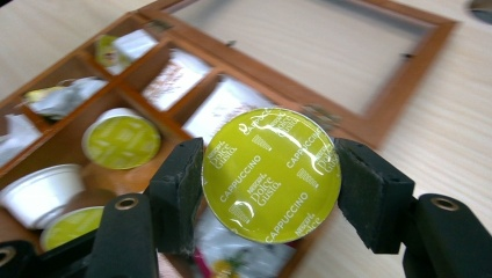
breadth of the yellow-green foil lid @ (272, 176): 4.5 centimetres
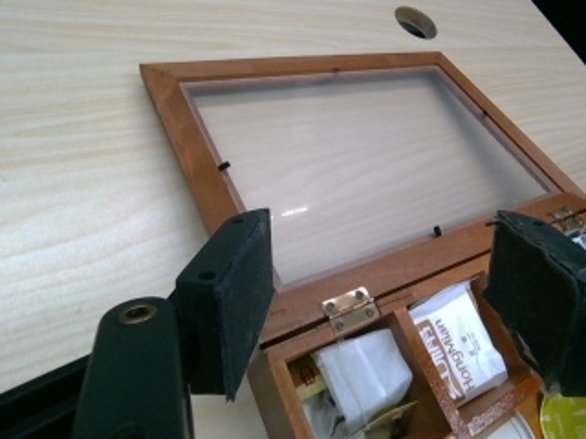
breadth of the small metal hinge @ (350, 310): 2.1 centimetres
